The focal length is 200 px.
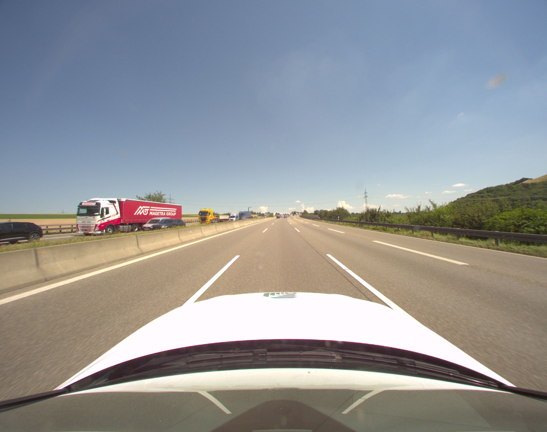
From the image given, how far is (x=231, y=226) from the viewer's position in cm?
2504

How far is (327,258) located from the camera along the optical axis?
7.37 m

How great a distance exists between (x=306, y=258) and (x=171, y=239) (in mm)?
7855

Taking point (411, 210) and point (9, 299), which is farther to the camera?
point (411, 210)

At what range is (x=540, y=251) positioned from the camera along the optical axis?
7663 mm

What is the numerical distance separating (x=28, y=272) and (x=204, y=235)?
10986mm

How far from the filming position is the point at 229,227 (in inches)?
942

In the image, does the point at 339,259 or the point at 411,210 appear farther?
the point at 411,210

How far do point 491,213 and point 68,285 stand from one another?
20157 millimetres

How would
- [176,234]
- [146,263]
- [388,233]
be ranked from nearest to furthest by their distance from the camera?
1. [146,263]
2. [176,234]
3. [388,233]

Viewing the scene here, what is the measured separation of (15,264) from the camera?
4622 millimetres

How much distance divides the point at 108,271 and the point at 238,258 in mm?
3810

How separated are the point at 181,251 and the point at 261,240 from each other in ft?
16.4

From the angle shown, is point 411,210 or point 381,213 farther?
point 381,213

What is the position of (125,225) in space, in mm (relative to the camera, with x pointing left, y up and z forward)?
(18395, -1276, 24739)

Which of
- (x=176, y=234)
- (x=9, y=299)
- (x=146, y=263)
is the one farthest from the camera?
(x=176, y=234)

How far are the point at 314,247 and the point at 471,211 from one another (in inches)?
497

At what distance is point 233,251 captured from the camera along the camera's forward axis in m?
8.97

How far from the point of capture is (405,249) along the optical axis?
30.0 feet

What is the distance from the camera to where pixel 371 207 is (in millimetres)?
33615

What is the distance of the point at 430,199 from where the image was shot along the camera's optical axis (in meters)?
19.5

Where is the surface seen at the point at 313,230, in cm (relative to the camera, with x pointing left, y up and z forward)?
(-393, -164, 2251)

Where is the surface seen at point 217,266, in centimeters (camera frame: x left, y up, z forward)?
(188, -159, 638)
